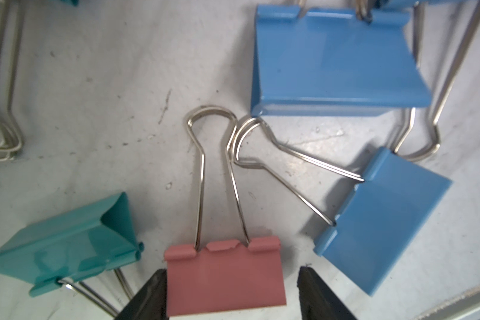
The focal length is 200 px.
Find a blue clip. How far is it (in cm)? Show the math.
Pixel: (334, 64)
Edges: (254, 60), (413, 60)
Apparent size = 413 - 254 = 159 px
Physical size: about 4.9 cm
Depth = focal length * physical size / apparent size = 200 * 4.9 / 159 = 6.2 cm
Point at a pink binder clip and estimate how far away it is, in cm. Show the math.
Pixel: (228, 276)
Edges: (206, 106), (226, 310)
Apparent size = sqrt((226 - 206)^2 + (310 - 106)^2) = 205 px
Physical size: about 7.6 cm
Depth = focal length * physical size / apparent size = 200 * 7.6 / 205 = 7.4 cm
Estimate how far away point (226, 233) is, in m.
0.092
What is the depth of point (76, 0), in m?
0.064
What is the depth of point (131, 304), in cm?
6.8
